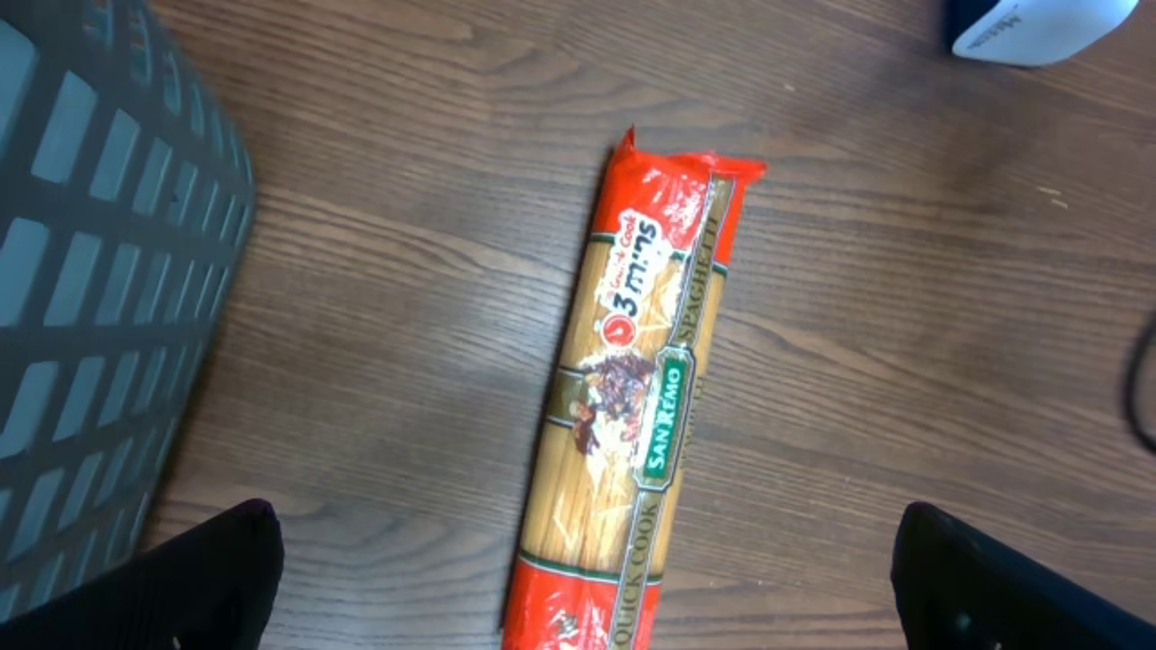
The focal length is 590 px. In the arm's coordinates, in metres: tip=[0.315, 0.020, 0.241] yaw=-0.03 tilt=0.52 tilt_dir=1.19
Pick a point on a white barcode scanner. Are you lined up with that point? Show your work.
White barcode scanner: pixel (1017, 33)
Where the gripper would land: (496, 397)
Gap right in the picture ~ 0.323 m
Gap up in the picture ~ 0.231 m
Picture right, in the arm's axes = (cos(yaw), sin(yaw)) = (cos(-0.03), sin(-0.03)) = (1.000, -0.030)
Picture up, in the arm's axes = (-sin(yaw), cos(yaw)) = (0.030, 1.000)
Move = gap right * picture right + gap up * picture up = 0.323 * (1.000, -0.030) + 0.231 * (0.030, 1.000) = (0.330, 0.221) m
Goal = tip + move = (0.315, 0.020) + (0.330, 0.221) = (0.645, 0.241) m
Distance to move = sqrt(0.330**2 + 0.221**2) = 0.397 m
Lined up (within 0.02 m)? 0.397 >= 0.02, so no
